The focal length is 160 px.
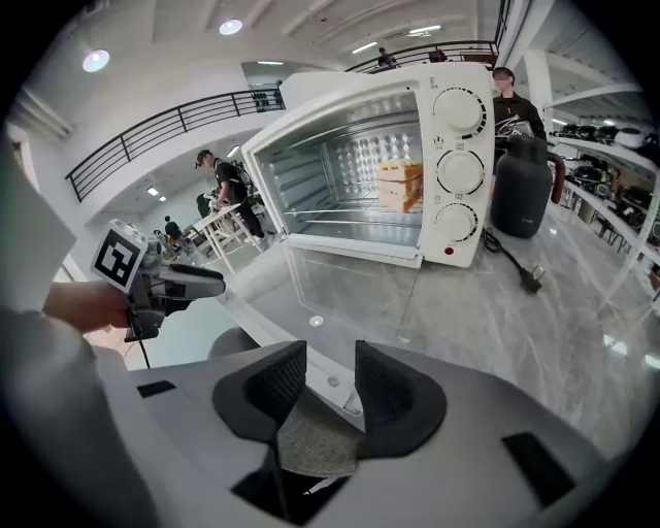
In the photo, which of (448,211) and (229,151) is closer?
(448,211)

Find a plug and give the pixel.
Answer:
(531, 275)

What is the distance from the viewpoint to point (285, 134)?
0.680 feet

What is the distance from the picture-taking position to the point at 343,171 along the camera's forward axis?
0.448 meters

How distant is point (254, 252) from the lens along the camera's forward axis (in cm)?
224.3

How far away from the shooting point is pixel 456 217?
0.153 m

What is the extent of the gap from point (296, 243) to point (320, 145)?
12.49 inches

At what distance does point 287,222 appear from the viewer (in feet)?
1.251

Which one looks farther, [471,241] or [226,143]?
[226,143]

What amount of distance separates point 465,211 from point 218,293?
0.350 metres

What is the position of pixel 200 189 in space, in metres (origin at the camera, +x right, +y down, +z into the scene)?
(-5.911, -3.467, 5.380)

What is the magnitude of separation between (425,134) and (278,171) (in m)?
0.316

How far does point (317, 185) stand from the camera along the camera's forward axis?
0.442 m

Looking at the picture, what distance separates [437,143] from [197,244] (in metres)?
4.712

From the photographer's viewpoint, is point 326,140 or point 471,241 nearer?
point 471,241

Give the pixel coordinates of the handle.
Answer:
(333, 381)

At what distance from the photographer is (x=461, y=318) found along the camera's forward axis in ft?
0.534

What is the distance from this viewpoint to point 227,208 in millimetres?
1676

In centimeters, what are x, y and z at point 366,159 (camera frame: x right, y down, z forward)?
(9.9, -30.1, 38.4)
